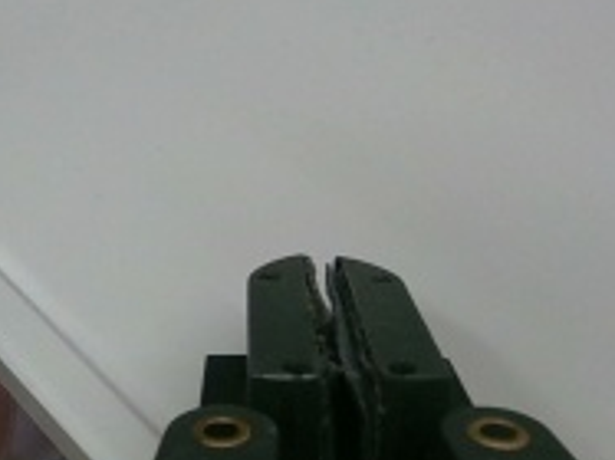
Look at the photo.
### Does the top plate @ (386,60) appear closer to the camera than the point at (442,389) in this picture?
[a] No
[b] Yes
a

